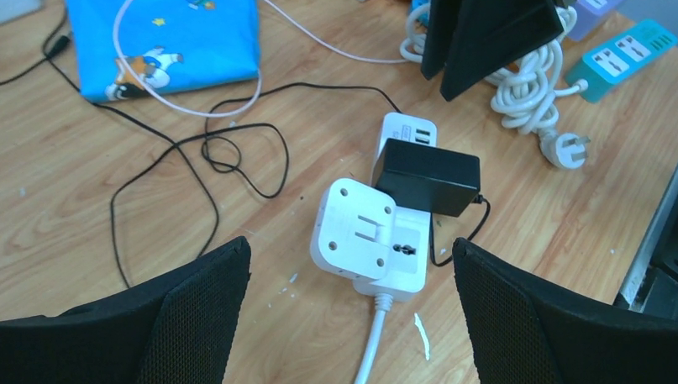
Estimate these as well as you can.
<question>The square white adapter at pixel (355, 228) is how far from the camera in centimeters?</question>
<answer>24.4 cm</answer>
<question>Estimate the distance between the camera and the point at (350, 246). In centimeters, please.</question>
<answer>23.7 cm</answer>
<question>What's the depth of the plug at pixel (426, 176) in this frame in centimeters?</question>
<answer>24.6 cm</answer>
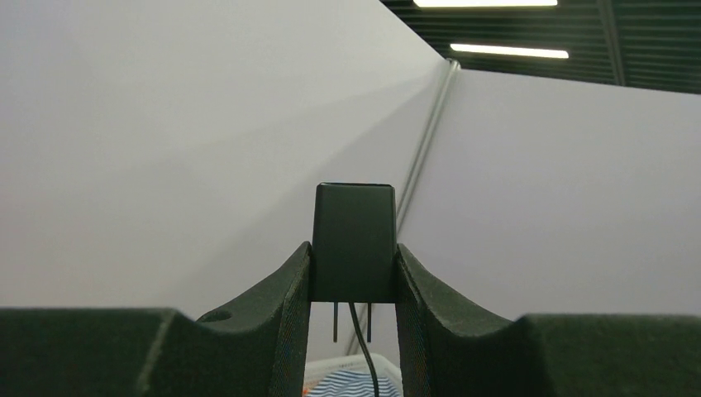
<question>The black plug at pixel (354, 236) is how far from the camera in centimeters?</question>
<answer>12.8 cm</answer>
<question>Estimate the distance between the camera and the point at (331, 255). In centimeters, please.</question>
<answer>12.6 cm</answer>
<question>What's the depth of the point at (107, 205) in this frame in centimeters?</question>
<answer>49.7 cm</answer>
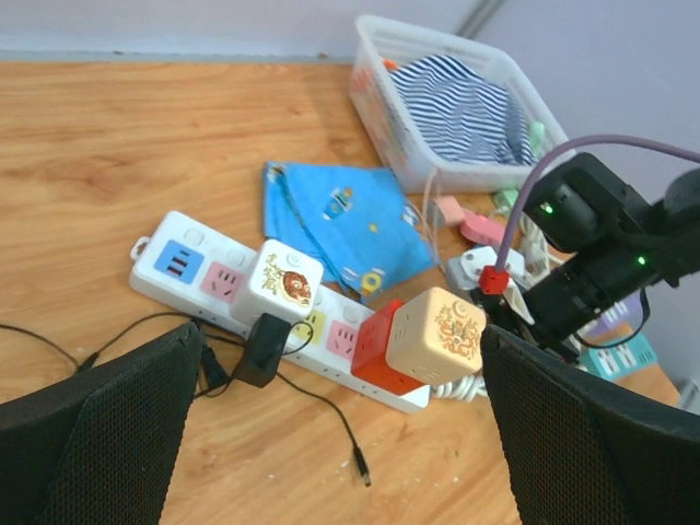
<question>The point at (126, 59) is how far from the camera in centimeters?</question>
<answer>54.5 cm</answer>
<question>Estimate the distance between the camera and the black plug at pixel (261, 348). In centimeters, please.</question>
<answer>36.9 cm</answer>
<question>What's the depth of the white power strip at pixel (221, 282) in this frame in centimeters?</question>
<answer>41.5 cm</answer>
